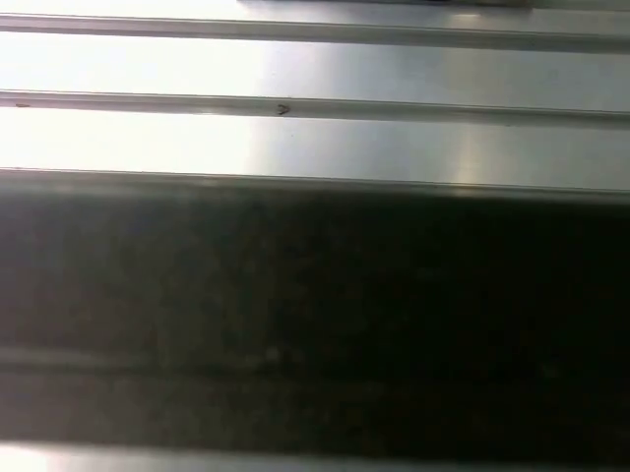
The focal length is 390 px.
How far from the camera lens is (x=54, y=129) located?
0.638ft

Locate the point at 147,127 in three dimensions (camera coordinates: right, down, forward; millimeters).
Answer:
(-83, -57, 195)

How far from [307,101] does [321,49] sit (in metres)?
0.028

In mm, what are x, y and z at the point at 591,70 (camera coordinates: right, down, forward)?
(140, -86, 195)

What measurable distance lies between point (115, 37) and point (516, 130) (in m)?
0.208

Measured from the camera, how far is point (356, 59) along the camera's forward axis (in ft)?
0.642

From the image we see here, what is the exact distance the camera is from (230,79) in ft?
0.644

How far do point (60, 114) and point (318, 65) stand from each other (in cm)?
13.3

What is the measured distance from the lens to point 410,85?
0.640 ft

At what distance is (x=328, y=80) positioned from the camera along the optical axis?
19.6 cm

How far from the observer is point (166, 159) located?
7.64 inches

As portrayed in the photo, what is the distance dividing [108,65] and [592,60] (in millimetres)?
245

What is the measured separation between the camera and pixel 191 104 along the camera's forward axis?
0.647 feet

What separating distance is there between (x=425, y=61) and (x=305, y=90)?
62 mm

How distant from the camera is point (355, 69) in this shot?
19.6cm

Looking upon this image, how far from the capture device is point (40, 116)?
0.641 ft

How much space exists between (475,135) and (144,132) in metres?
0.166

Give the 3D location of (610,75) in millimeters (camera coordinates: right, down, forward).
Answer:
(150, -83, 195)
